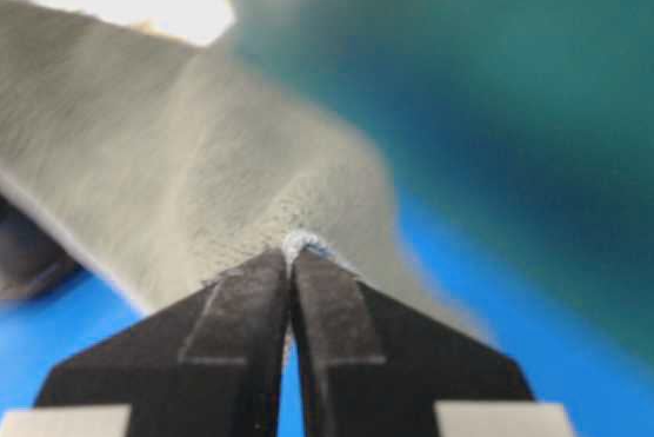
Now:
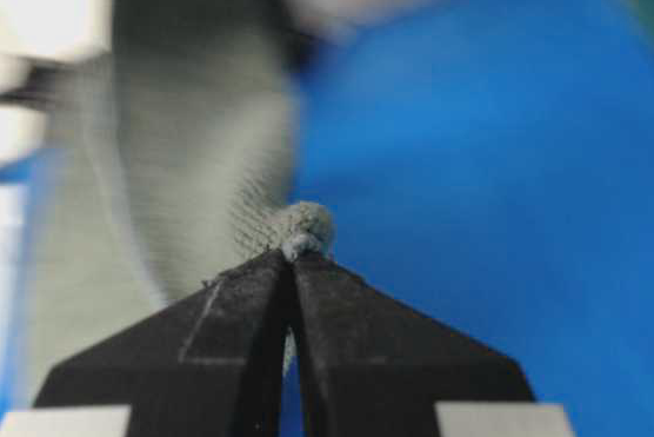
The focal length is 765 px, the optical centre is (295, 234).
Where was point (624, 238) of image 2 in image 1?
hidden
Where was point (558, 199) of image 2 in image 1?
hidden
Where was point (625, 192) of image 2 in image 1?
hidden
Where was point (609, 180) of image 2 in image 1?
hidden
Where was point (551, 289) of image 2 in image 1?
hidden
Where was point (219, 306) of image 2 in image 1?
on the gripper
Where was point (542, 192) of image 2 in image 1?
hidden
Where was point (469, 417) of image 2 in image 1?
on the gripper
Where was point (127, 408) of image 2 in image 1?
on the gripper
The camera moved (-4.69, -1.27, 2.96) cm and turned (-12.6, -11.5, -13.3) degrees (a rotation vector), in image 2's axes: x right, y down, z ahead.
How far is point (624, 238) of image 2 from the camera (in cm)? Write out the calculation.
Match in image 1: hidden, so can't triangulate
Depth: about 58.3 cm
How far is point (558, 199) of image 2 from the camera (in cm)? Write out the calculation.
Match in image 1: hidden, so can't triangulate
Depth: about 61.3 cm
